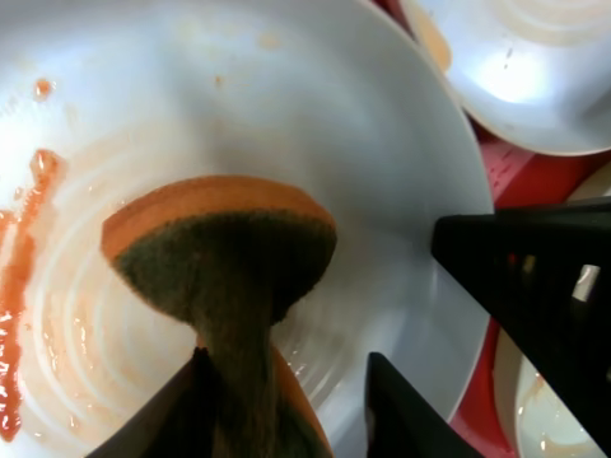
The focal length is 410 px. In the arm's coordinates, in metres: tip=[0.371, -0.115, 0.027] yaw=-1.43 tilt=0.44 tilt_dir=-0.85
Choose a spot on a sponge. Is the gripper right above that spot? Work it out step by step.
Sponge: pixel (222, 255)
Where the gripper would land: (285, 374)
Offset right in the image ~ -0.010 m
Offset up in the image ~ 0.026 m
Image right, in the arm's axes = (cos(yaw), sin(yaw)) = (cos(-1.43), sin(-1.43)) = (0.140, -0.990)
Image up, in the arm's axes = (-sin(yaw), cos(yaw)) = (0.990, 0.140)
Move = offset right * image right + offset up * image up = -0.010 * (0.140, -0.990) + 0.026 * (0.990, 0.140) = (0.024, 0.014) m
Target = tip + move = (0.371, -0.115) + (0.024, 0.014) = (0.395, -0.101) m
Length of the move = sqrt(0.024**2 + 0.014**2) = 0.028 m
Lined up (within 0.02 m)? 0.028 >= 0.02, so no
